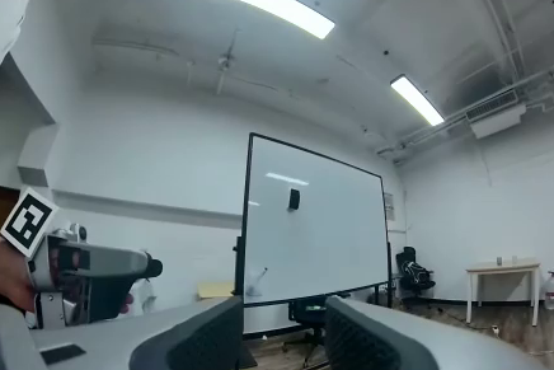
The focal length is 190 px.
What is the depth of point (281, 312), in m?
2.341
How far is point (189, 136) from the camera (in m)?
2.150
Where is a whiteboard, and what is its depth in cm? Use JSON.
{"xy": [311, 216], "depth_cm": 114.0}
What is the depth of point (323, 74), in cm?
234.6
